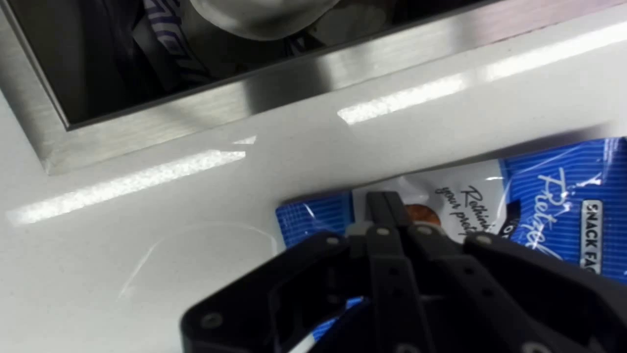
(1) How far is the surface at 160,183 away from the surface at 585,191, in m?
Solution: 0.204
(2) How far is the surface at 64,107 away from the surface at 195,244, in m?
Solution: 0.084
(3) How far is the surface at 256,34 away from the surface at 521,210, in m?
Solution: 0.244
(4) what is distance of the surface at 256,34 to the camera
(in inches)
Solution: 12.1
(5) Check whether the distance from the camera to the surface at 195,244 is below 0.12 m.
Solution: No
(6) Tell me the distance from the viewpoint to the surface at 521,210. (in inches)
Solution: 6.9
